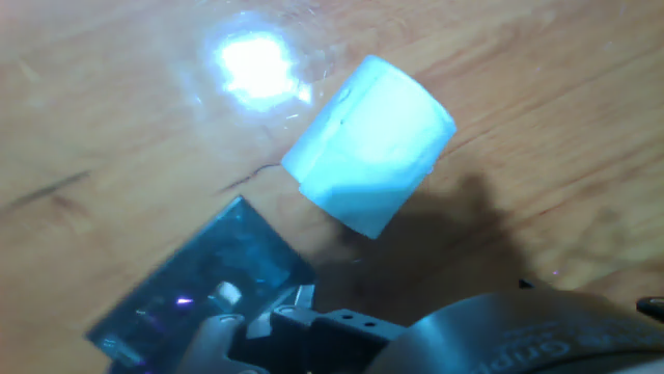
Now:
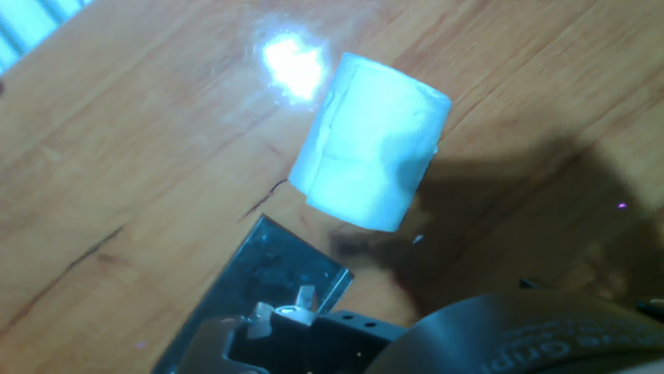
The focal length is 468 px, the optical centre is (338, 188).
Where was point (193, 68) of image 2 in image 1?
[208, 30]
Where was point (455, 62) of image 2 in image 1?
[461, 96]
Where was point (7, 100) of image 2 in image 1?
out of view
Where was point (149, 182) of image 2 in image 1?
[131, 133]
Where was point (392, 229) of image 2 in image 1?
[374, 235]
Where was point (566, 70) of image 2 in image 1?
[556, 130]
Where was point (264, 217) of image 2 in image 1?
[241, 198]
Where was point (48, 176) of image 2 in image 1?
[22, 99]
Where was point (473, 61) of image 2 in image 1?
[476, 100]
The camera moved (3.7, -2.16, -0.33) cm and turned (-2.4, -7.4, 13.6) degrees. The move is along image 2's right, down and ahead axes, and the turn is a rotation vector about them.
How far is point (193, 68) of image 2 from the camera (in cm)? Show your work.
Match in image 1: (208, 30)
Lens distortion: small
With the camera's turn undone = (208, 30) rotated by (2.4, 7.4, -13.6) degrees = (235, 41)
Disparity in x = 235 − 193 = 42 px
Pixels from centre = 235 − 338 = -103 px
Depth = (focal length × move right − pixels from centre × move ahead) ÷ disparity = (468 × 3.7 − (-103) × (-0.33)) ÷ 42 = (1731.6 − 33.99) ÷ 42 = 1697.61 ÷ 42 = 40.4 cm
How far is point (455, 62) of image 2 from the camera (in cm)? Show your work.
Match in image 1: (461, 96)
Lens distortion: small
With the camera's turn undone = (461, 96) rotated by (2.4, 7.4, -13.6) degrees = (500, 36)
Disparity in x = 500 − 455 = 45 px
Pixels from centre = 500 − 338 = 162 px
Depth = (focal length × move right − pixels from centre × move ahead) ÷ disparity = (468 × 3.7 − 162 × (-0.33)) ÷ 45 = (1731.6 − (-53.46)) ÷ 45 = 1785.06 ÷ 45 = 39.7 cm
